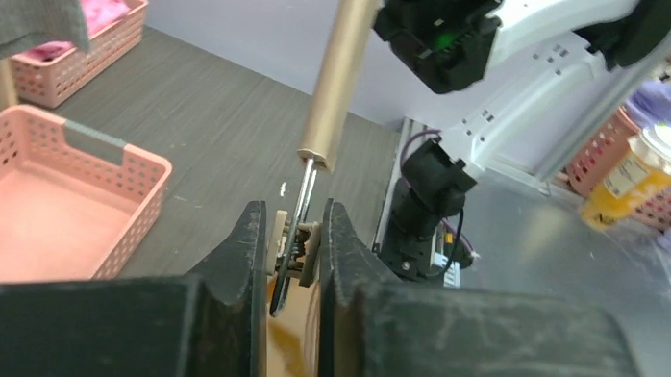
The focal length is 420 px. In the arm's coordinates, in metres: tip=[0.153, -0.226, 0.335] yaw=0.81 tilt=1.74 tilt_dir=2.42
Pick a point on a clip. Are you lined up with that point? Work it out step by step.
Clip: pixel (304, 240)
Going straight down, the gripper lands at: (288, 211)
Offset right in the image ≈ 0.004 m
Offset up in the image ≈ -0.018 m
Image right, in the arm's axes = (cos(yaw), sin(yaw)) = (cos(0.81), sin(0.81)) = (0.689, 0.724)
Image up, in the arm's axes = (-sin(yaw), cos(yaw)) = (-0.724, 0.689)
Move = offset right × image right + offset up × image up = 0.004 × (0.689, 0.724) + (-0.018) × (-0.724, 0.689) = (0.016, -0.010) m
New position = tip + move = (0.153, -0.226) + (0.016, -0.010) = (0.169, -0.236) m
Length of the move = √(0.016² + (-0.010)²) = 0.019 m
Lined up (within 0.02 m)? 0.019 < 0.02, so yes
